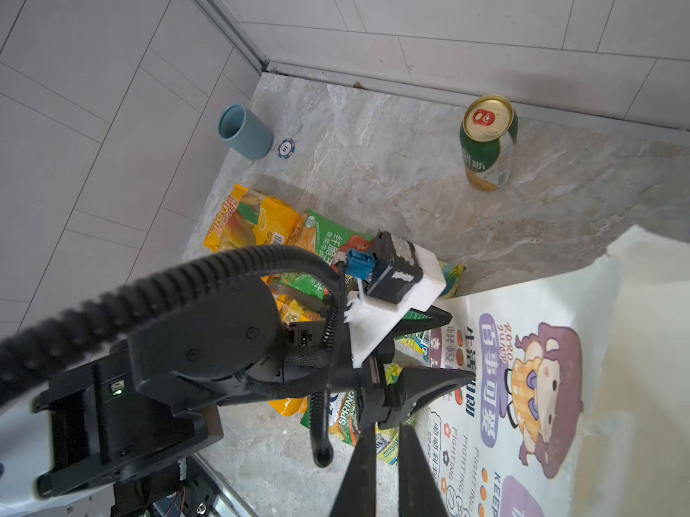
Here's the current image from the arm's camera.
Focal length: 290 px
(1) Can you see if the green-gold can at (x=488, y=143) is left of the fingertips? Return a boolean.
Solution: false
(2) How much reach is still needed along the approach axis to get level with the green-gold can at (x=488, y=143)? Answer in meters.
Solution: approximately 0.293 m
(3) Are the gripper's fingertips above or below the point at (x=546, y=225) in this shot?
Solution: below
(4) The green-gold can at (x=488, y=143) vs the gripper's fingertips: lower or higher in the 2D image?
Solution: higher
